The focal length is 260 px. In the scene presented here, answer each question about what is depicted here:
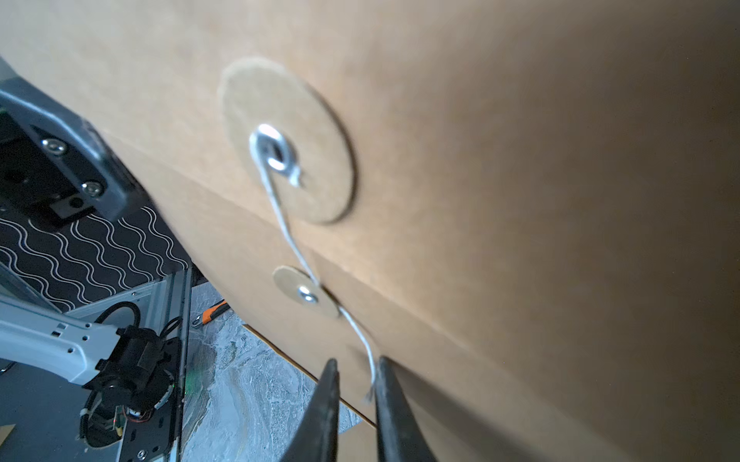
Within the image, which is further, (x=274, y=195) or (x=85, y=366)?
(x=85, y=366)

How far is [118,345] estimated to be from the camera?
1.255 feet

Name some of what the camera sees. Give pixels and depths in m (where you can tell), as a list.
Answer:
- small disc (291, 282): 0.093 m
- large disc (320, 168): 0.047 m
- white string (280, 212)

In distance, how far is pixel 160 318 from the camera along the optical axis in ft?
1.934

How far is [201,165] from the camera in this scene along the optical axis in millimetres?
68

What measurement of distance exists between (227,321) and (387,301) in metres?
0.623

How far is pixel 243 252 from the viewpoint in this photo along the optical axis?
0.101 metres

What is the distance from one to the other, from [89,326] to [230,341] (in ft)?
0.757

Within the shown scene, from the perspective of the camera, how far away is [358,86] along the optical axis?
3.7cm

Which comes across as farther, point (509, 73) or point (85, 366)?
point (85, 366)

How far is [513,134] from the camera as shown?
0.105ft

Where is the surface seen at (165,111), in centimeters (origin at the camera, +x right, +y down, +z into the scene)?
(-4.6, -2.5, 6.1)

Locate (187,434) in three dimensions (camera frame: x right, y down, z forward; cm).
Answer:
(-28.3, 32.3, 42.9)

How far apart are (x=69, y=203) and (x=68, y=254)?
63.1 centimetres

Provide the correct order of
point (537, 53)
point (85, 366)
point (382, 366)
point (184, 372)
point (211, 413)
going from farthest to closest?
point (184, 372) > point (211, 413) > point (85, 366) > point (382, 366) > point (537, 53)

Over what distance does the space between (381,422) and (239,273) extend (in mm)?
90

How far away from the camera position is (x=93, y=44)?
0.060 metres

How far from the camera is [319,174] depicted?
0.159 ft
